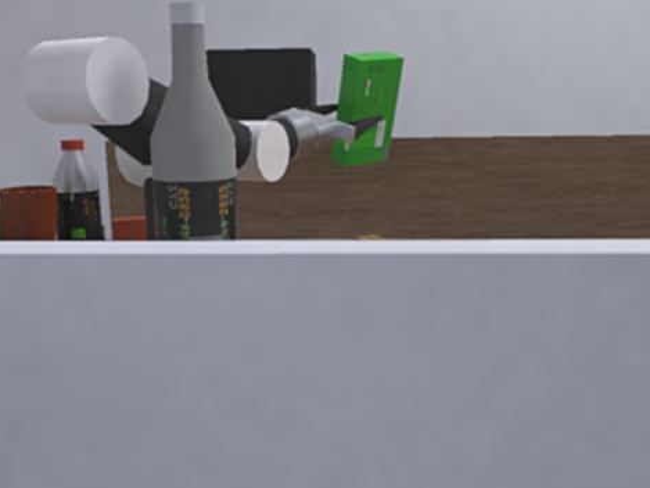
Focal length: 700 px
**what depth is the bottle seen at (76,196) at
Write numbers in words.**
Ninety-three centimetres.

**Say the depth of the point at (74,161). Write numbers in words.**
Ninety-four centimetres.

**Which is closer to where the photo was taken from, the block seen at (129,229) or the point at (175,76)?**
The point at (175,76).

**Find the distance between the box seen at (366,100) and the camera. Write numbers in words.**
One hundred eleven centimetres.

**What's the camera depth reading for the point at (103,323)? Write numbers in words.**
Twenty-three centimetres.

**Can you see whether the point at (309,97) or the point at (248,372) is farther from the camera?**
The point at (309,97).

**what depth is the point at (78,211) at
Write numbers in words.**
Ninety-four centimetres.

